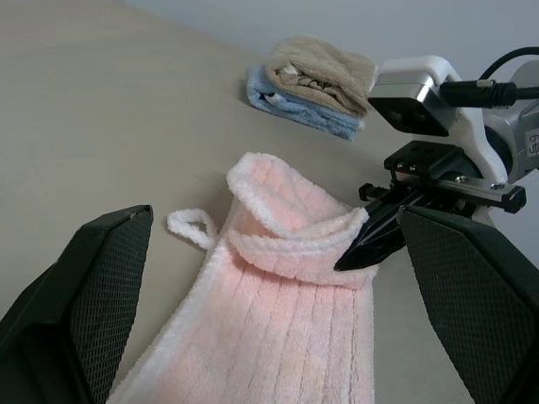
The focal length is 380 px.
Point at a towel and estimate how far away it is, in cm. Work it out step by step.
Position in the image: (265, 96)
Opposite edges: (248, 81), (353, 137)
Size in the image = sqrt((353 - 248)^2 + (137 - 81)^2) = 119 px
Physical size ≈ 14.8 cm
Depth = focal length * physical size / size in the image = 380 * 14.8 / 119 = 47.3 cm
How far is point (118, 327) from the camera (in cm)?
7.7
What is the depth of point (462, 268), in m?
0.075
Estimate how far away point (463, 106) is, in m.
0.202
